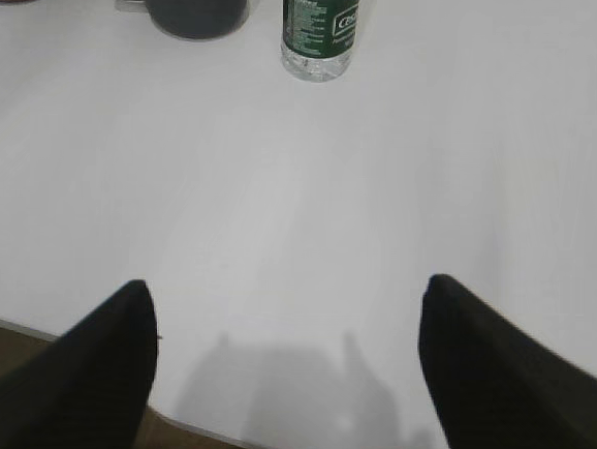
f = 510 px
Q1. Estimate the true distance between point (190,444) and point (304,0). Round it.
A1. 28 cm

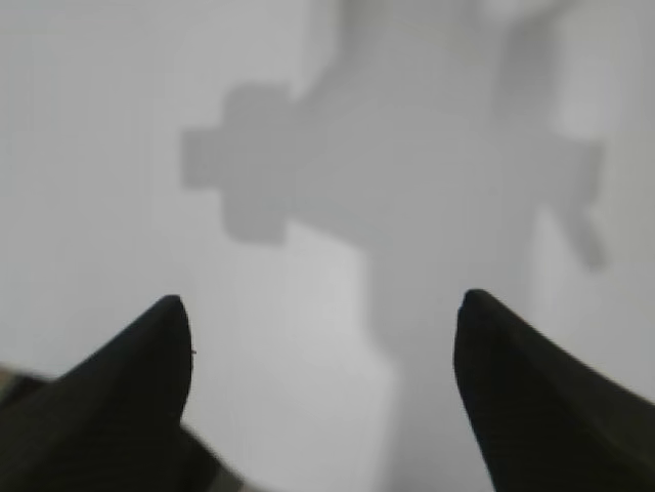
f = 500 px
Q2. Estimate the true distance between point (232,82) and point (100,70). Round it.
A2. 5 cm

